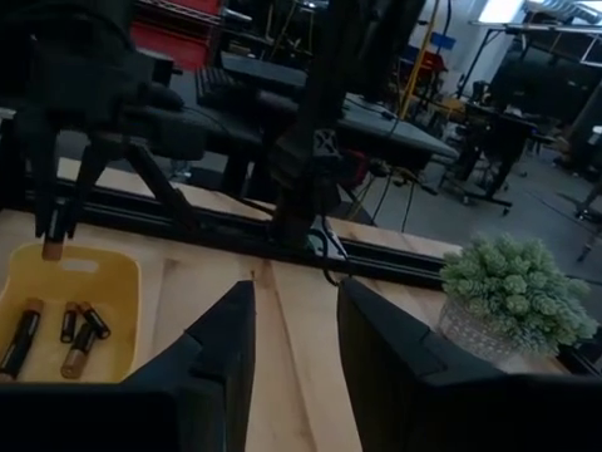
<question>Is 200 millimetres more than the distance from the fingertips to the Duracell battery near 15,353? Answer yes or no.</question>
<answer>No.</answer>
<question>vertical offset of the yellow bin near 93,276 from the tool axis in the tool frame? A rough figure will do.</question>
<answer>Down by 114 millimetres.</answer>
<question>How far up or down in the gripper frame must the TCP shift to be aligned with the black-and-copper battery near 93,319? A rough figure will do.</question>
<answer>Down by 143 millimetres.</answer>
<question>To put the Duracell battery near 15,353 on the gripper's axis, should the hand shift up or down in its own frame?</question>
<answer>Down.</answer>
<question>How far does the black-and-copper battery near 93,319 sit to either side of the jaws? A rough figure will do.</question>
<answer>Left by 146 millimetres.</answer>
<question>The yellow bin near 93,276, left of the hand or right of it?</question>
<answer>Left.</answer>
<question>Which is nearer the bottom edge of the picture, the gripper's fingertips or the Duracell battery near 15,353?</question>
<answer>The Duracell battery near 15,353.</answer>
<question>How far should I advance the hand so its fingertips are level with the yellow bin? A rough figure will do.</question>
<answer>Roughly 230 millimetres.</answer>
